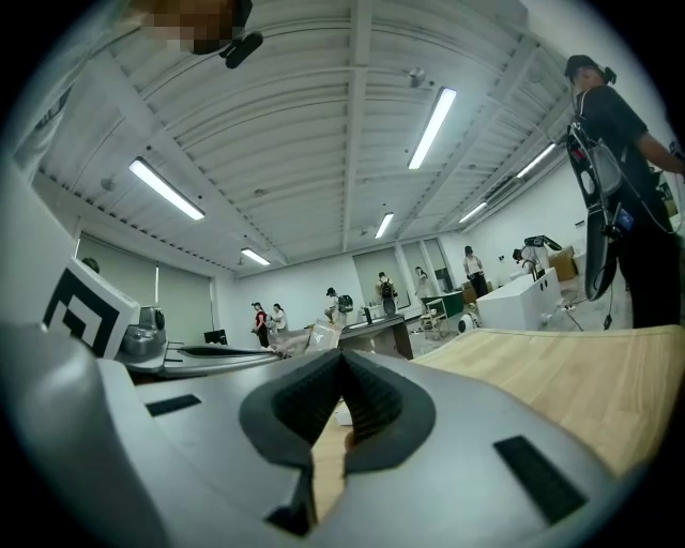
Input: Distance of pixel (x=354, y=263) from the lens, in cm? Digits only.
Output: 478.5
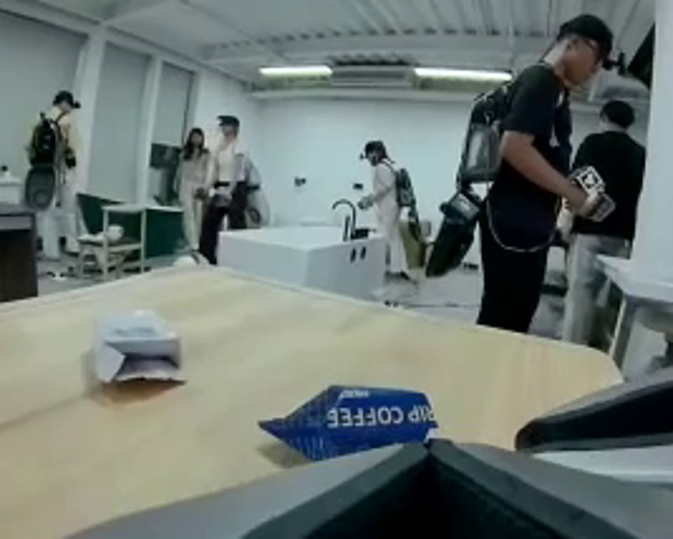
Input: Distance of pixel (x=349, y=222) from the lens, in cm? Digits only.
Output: 279.8
